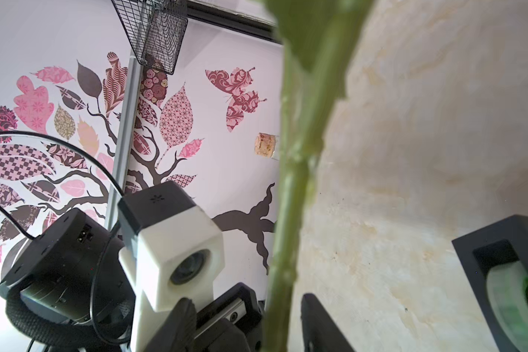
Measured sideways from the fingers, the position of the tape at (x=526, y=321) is 14.4 cm to the right.
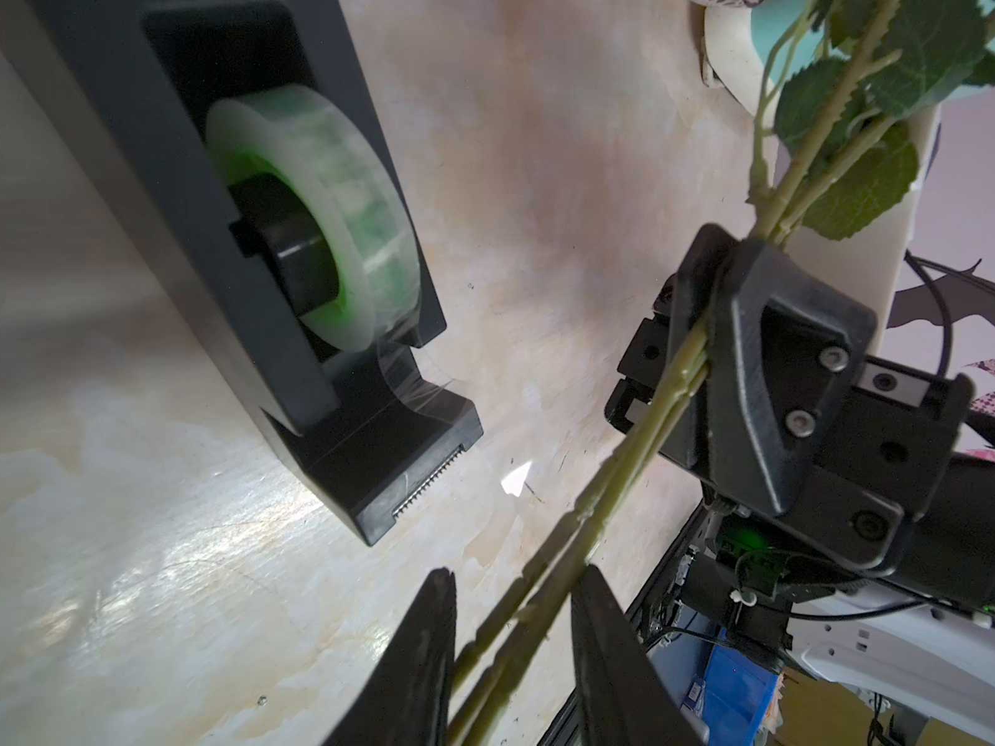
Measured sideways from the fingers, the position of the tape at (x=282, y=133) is 3.7 cm to the left.
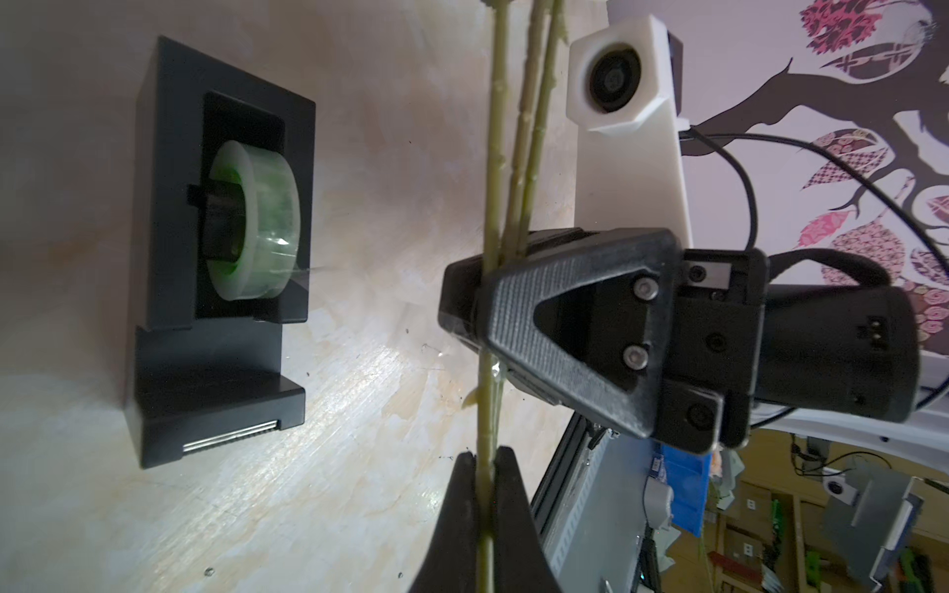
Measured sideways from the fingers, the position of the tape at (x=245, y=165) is 7.3 cm to the left.
